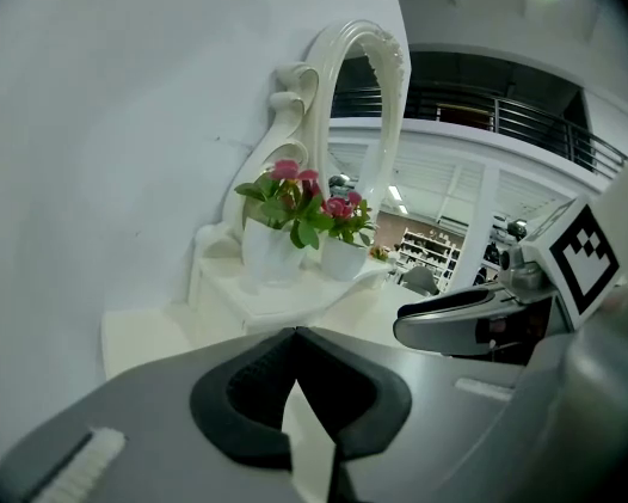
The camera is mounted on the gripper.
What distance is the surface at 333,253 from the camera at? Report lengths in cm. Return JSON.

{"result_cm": 31.3}

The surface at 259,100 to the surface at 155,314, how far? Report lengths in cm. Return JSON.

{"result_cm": 34.2}

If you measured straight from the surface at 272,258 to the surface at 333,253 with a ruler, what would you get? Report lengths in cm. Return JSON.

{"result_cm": 14.0}

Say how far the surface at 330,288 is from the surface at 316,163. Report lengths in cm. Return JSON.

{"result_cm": 21.1}

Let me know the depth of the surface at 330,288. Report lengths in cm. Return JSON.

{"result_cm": 27.0}

